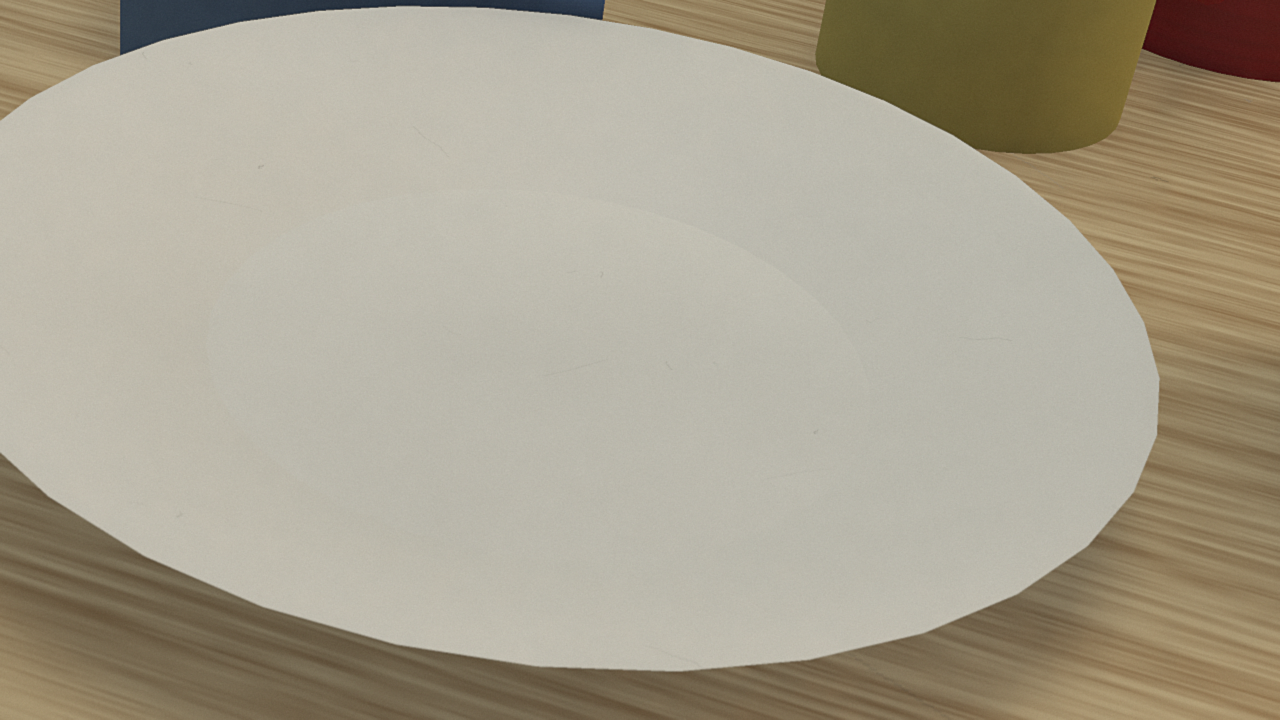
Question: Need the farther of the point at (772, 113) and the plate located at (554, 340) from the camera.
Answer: I'd go with the point at (772, 113).

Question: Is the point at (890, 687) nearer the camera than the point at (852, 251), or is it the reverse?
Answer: Going with the point at (890, 687).

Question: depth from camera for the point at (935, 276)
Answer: 29 cm or so.

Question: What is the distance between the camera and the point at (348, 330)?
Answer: 27 cm from the camera.

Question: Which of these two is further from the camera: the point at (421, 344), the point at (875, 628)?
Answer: The point at (421, 344), by depth.

